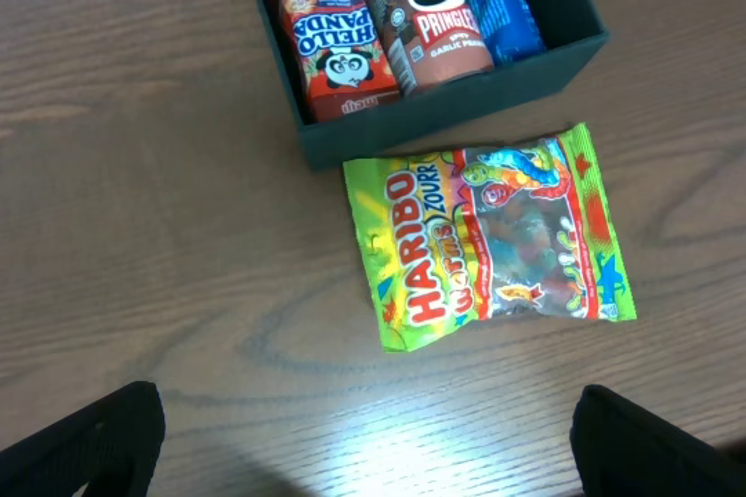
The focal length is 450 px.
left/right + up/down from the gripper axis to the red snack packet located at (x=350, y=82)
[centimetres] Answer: Left: 1.0 cm, up: 4.1 cm.
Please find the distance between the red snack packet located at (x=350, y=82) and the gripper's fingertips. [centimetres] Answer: 24.8 cm.
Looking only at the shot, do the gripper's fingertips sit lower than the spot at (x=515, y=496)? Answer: No.
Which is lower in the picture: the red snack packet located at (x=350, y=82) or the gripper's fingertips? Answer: The gripper's fingertips.
